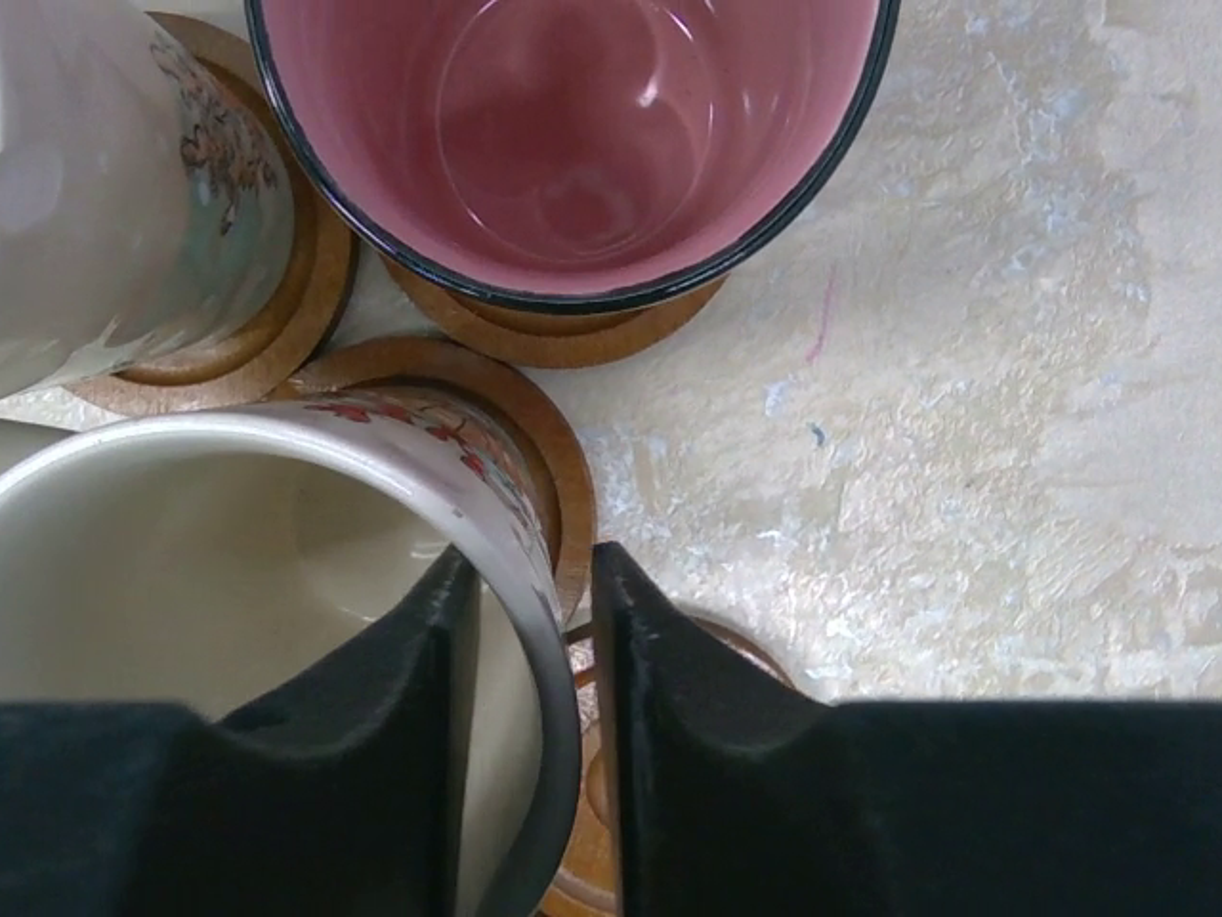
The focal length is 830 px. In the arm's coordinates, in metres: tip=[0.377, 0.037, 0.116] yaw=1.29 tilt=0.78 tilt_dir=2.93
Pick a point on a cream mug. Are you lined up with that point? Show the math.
Cream mug: pixel (8, 195)
Where the gripper would land if lowered vertically: (535, 556)
Error right in the image ≈ -0.059 m
Error up in the image ≈ 0.055 m
Image right, in the arm's axes = (cos(yaw), sin(yaw)) = (cos(1.29), sin(1.29)) = (0.277, 0.961)
Image up, in the arm's axes = (-sin(yaw), cos(yaw)) = (-0.961, 0.277)
Move = error right × image right + error up × image up = -0.059 × (0.277, 0.961) + 0.055 × (-0.961, 0.277) = (-0.069, -0.041) m
Goal = tip + move = (0.377, 0.037) + (-0.069, -0.041) = (0.308, -0.004) m
Distance to move = √((-0.069)² + (-0.041)²) = 0.080 m
Lined up (within 0.02 m)? 0.080 ≥ 0.02, so no
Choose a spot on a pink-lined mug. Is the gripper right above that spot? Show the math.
Pink-lined mug: pixel (571, 148)
Where the gripper would land if lowered vertically: (535, 556)
Error right in the image ≈ 0.003 m
Error up in the image ≈ 0.093 m
Image right, in the arm's axes = (cos(yaw), sin(yaw)) = (cos(1.29), sin(1.29)) = (0.277, 0.961)
Image up, in the arm's axes = (-sin(yaw), cos(yaw)) = (-0.961, 0.277)
Move = error right × image right + error up × image up = 0.003 × (0.277, 0.961) + 0.093 × (-0.961, 0.277) = (-0.089, 0.029) m
Goal = tip + move = (0.377, 0.037) + (-0.089, 0.029) = (0.288, 0.066) m
Distance to move = √((-0.089)² + 0.029²) = 0.094 m
Lined up (within 0.02 m)? 0.094 ≥ 0.02, so no
